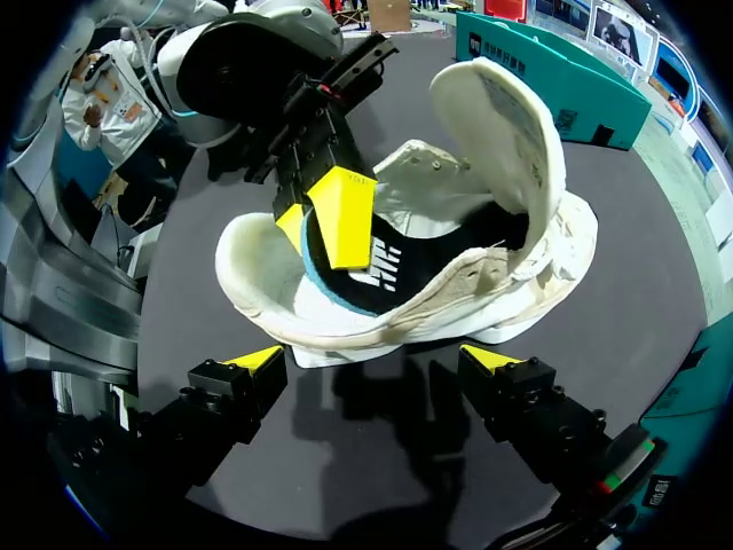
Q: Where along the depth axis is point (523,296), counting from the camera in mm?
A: 128 millimetres
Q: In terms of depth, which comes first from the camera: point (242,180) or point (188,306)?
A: point (188,306)
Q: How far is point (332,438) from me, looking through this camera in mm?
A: 153 millimetres
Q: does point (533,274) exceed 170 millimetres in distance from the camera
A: nope
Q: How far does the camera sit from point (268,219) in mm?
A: 123 millimetres
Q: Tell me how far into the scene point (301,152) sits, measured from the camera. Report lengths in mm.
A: 109 millimetres
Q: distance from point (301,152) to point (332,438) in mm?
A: 198 millimetres
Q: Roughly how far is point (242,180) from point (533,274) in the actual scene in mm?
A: 347 millimetres
